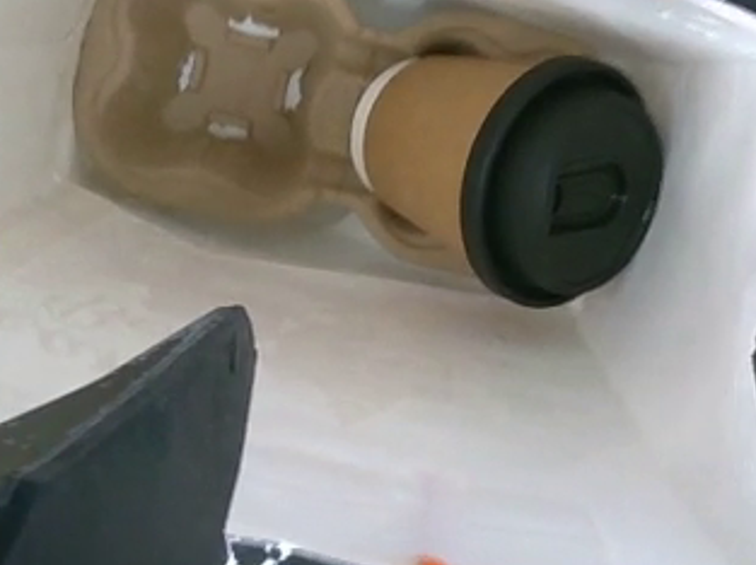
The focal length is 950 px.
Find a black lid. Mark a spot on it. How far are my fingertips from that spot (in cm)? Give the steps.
Where the fingertips would meet: pixel (503, 324), depth ≈ 14.9 cm
Black lid: pixel (561, 184), depth ≈ 31.4 cm
Ahead = object depth - fingertip depth = 31.4 - 14.9 = 16.5 cm
Right of the fingertips ≈ 1.7 cm
Down from the fingertips ≈ -2.5 cm
Total distance = √(ahead² + right² + down²) = √(16.5² + 1.7² + (-2.5)²) = 16.8 cm
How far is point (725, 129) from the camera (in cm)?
26.8
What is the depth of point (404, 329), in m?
0.33
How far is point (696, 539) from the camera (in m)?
0.20
